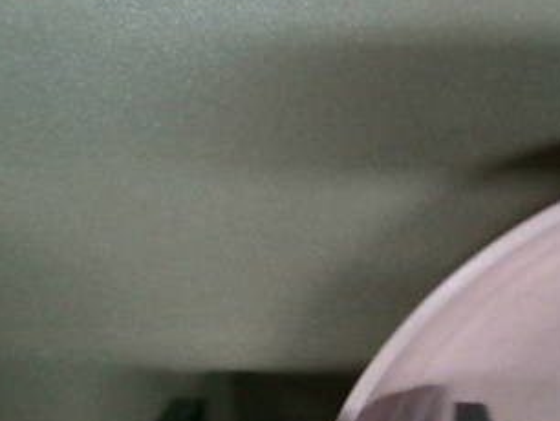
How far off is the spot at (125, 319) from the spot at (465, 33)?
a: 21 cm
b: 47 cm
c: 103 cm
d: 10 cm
d
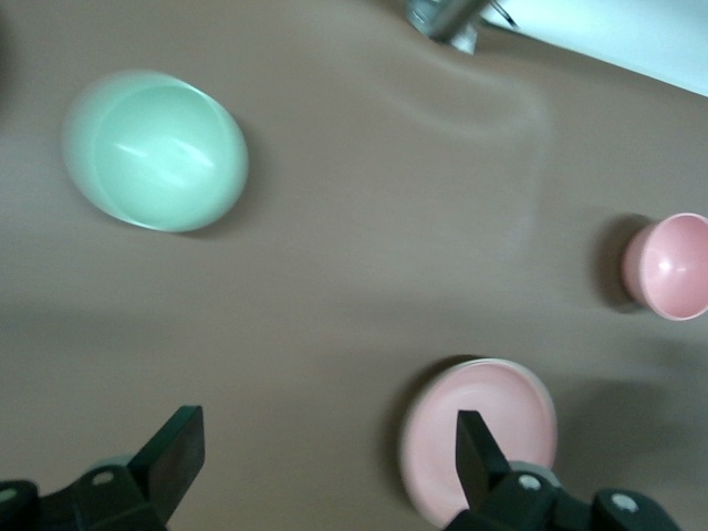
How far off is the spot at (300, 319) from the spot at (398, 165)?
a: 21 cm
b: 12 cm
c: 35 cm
a
